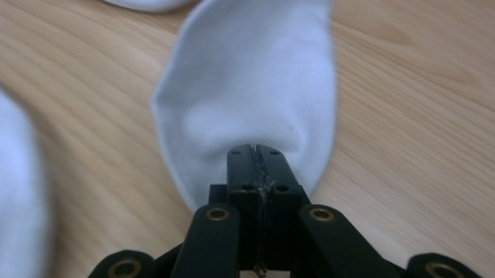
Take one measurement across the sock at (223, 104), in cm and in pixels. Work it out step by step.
Physical size ≈ 7.4 cm
Edge pixels: (152, 104), (334, 104)
Size in pixels = 334 - 152 = 182 px
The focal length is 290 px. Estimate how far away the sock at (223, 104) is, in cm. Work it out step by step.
Distance = focal length * physical size / size in pixels = 290 * 7.4 / 182 = 11.8 cm
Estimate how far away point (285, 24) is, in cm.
12.7
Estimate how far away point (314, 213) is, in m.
0.072
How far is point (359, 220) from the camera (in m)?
0.114
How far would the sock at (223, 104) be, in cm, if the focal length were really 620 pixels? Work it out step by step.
Distance = focal length * physical size / size in pixels = 620 * 7.4 / 182 = 25.2 cm
